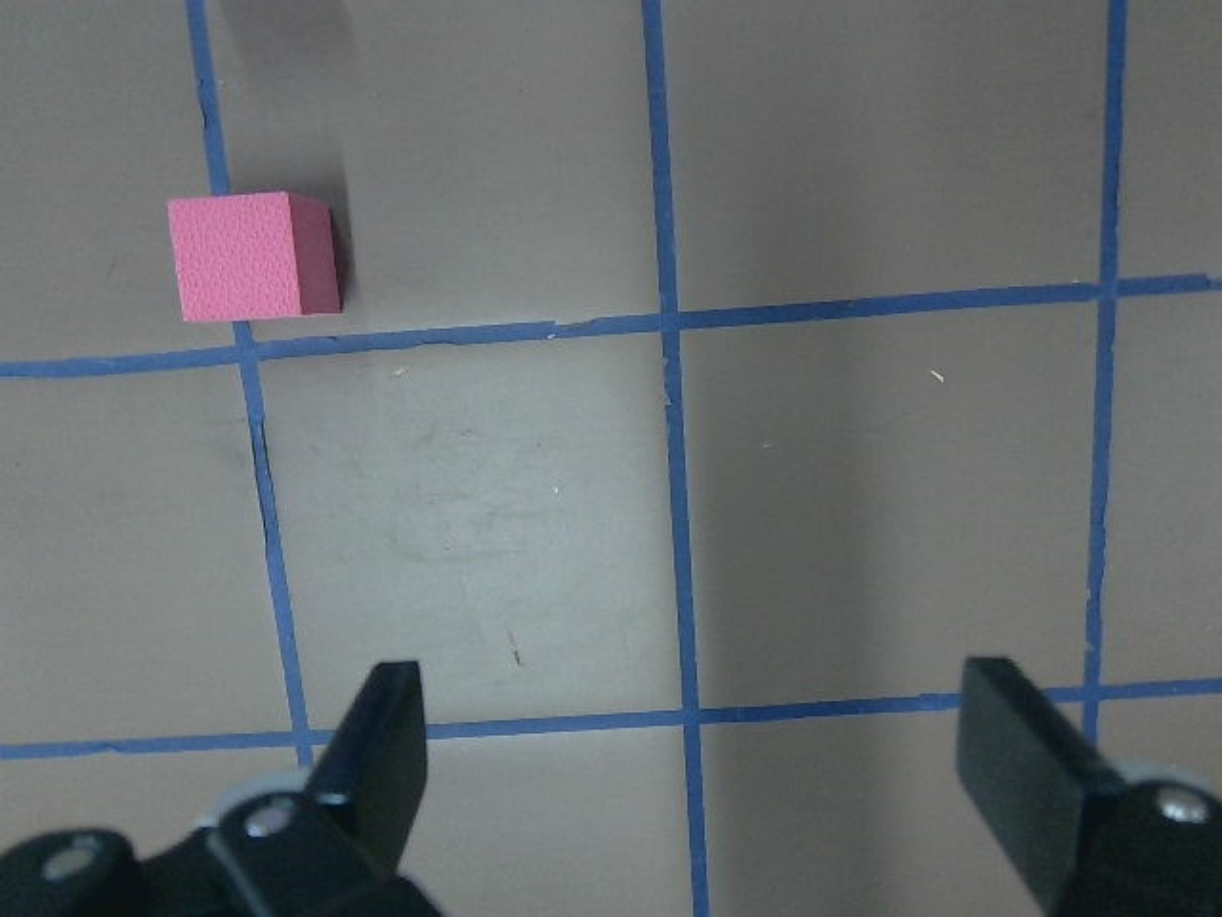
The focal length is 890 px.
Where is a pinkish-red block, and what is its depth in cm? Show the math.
Position in the image: (252, 253)
Edges: (176, 262), (332, 250)
Apparent size = √((332 − 176)² + (262 − 250)²) = 156 px
Real size ≈ 7.6 cm
Depth = focal length × real size / apparent size = 890 × 7.6 / 156 = 43.4 cm
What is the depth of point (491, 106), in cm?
47.7
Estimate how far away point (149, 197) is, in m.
0.490
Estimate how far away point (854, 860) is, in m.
0.559
